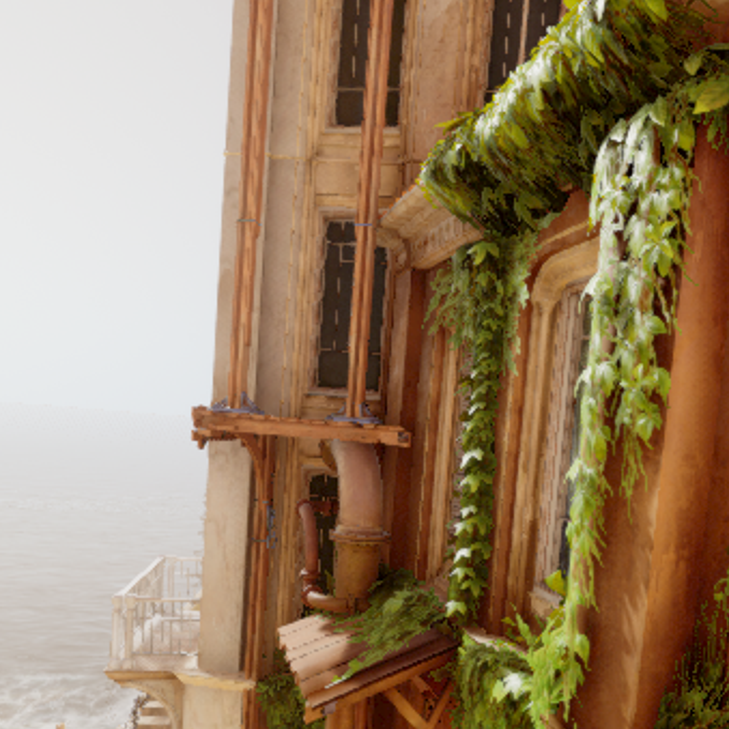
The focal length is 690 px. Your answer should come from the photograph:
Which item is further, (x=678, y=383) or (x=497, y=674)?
(x=497, y=674)

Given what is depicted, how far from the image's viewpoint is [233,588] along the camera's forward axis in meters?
10.4

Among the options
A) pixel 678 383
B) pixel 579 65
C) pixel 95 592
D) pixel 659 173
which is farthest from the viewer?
pixel 95 592

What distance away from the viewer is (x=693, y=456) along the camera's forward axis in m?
3.59

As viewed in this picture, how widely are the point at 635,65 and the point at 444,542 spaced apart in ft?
18.5

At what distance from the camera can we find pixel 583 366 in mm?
5896

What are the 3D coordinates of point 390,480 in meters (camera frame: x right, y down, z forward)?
(0.37, 1.55, 8.92)

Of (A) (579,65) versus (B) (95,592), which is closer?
(A) (579,65)

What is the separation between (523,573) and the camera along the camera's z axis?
19.4 feet

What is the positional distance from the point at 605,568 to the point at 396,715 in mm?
5544

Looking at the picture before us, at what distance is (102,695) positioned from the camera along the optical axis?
37.0 metres

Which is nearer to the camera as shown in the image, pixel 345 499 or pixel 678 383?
pixel 678 383

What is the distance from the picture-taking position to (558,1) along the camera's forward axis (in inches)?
416

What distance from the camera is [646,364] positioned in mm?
3703

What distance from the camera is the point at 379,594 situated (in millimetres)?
7865

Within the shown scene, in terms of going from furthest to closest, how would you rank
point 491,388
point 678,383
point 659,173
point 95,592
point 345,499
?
point 95,592 > point 345,499 > point 491,388 > point 659,173 > point 678,383

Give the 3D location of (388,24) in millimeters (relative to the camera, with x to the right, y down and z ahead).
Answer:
(381, -3955, 9146)

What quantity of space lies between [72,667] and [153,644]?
115 feet

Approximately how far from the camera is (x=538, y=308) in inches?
244

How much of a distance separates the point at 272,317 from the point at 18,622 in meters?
48.7

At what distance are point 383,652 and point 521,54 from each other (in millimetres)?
8564

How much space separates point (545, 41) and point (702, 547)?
3.39 metres

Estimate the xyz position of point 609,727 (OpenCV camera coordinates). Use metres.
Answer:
(1.44, 2.14, 3.61)
